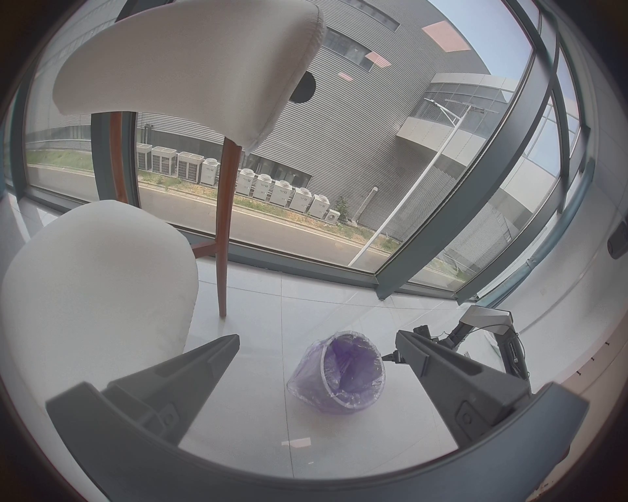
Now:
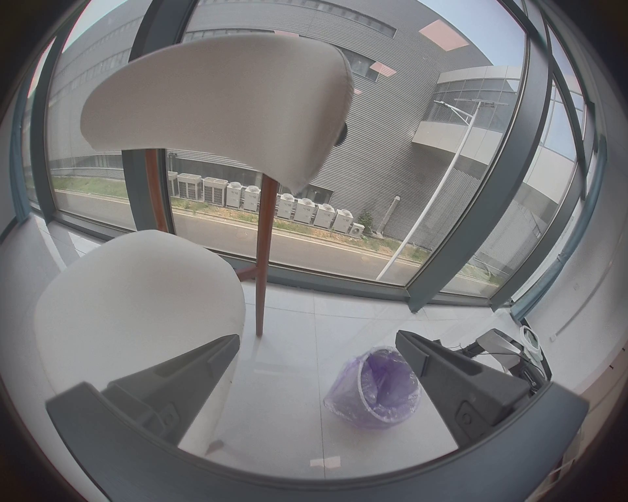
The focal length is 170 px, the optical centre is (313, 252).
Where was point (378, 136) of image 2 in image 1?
[362, 124]
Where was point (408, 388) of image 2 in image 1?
[372, 374]
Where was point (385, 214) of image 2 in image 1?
[361, 204]
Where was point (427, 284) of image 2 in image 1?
[396, 273]
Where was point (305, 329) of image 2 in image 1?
[272, 312]
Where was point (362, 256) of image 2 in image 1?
[336, 243]
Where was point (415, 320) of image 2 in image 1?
[382, 307]
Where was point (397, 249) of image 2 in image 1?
[370, 238]
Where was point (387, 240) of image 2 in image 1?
[361, 229]
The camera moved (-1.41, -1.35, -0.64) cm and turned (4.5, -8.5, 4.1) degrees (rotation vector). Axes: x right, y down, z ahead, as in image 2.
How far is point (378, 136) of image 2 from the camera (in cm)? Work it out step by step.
In image 1: (362, 124)
Lens distortion: too large to triangulate
Depth ≈ 52.4 cm
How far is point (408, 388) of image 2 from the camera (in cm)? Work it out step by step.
In image 1: (372, 374)
Lens distortion: too large to triangulate
Depth ≈ 38.3 cm
